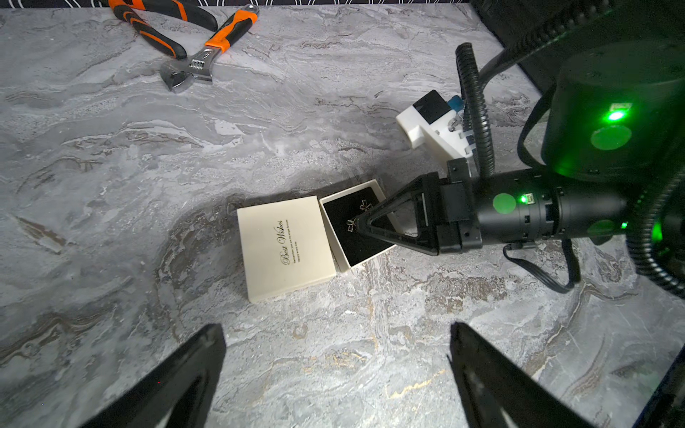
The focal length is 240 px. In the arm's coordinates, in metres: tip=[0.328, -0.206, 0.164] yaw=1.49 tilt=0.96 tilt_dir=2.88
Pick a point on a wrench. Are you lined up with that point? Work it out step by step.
Wrench: at (179, 73)
Going straight down, the gripper lands at: (297, 335)
Offset right in the image ≈ -0.169 m
Offset up in the image ≈ 0.276 m
Image right, in the arm's axes = (cos(yaw), sin(yaw)) = (cos(1.49), sin(1.49)) = (0.081, 0.997)
Image up, in the arm's axes = (-sin(yaw), cos(yaw)) = (-0.997, 0.081)
Move = offset right × image right + offset up × image up = -0.169 × (0.081, 0.997) + 0.276 × (-0.997, 0.081) = (-0.289, -0.146) m
New position = tip + move = (0.328, -0.206) + (-0.289, -0.146) = (0.039, -0.352) m
Distance to move = √((-0.289)² + (-0.146)²) = 0.324 m
Lined up (within 0.02 m)? 0.324 ≥ 0.02, so no
